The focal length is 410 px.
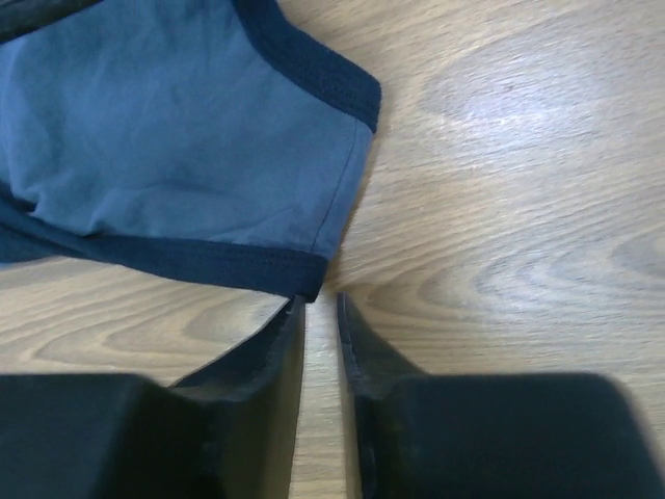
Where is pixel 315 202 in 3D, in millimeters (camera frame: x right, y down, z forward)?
(-7, -20, 161)

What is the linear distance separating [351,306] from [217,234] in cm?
7.2

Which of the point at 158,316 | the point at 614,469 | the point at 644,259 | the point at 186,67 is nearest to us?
the point at 614,469

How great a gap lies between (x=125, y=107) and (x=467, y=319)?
0.161 m

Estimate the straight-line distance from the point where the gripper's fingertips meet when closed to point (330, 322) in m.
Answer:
0.021

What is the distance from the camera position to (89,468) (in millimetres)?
30

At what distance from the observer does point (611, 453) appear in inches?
1.17

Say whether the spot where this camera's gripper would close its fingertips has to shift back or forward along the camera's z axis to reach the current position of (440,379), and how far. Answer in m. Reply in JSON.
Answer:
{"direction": "back", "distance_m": 0.115}

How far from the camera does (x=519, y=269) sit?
148 mm

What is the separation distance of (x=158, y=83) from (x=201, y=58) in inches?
0.81

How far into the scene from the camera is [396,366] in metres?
0.083

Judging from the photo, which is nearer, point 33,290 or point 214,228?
point 214,228

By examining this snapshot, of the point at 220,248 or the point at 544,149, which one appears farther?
the point at 220,248

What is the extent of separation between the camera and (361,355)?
0.090 m

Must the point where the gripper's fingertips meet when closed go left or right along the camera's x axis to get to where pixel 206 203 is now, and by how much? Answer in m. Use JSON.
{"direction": "left", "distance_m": 0.048}

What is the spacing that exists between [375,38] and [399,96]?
0.022m

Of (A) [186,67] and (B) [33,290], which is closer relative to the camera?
(A) [186,67]

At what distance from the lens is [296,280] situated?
6.44 inches

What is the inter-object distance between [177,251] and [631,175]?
0.565 feet

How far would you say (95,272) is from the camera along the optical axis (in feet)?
0.627

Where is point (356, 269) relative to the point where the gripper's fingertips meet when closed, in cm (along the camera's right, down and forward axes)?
(1.4, -1.2, 1.3)

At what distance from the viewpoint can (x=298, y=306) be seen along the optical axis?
0.432ft

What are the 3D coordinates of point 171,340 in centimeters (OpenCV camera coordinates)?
(-7.4, 4.0, 18.7)

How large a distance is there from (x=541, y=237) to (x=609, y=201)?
24 mm

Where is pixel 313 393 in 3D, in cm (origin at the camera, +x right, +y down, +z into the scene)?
(-0.9, 6.0, 17.5)

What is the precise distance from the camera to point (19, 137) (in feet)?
0.573

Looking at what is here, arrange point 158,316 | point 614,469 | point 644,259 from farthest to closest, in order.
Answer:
point 158,316
point 644,259
point 614,469
